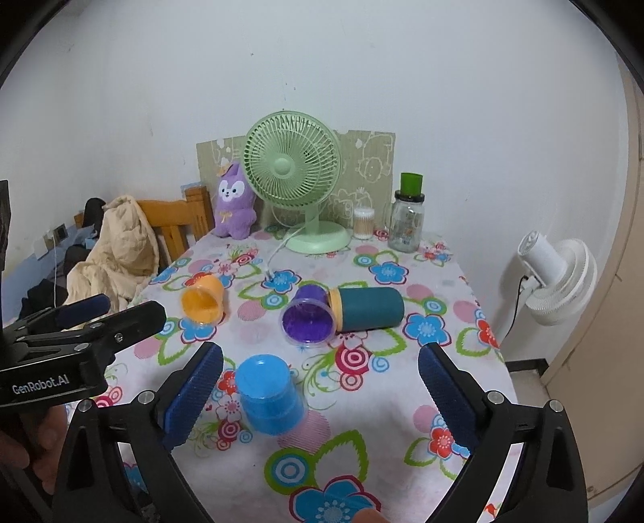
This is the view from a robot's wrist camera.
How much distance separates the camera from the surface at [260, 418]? 20.9 cm
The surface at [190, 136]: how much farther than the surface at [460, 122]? 12.6 cm
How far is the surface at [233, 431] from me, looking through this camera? 23.1 cm
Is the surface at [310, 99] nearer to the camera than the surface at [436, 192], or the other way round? the surface at [310, 99]
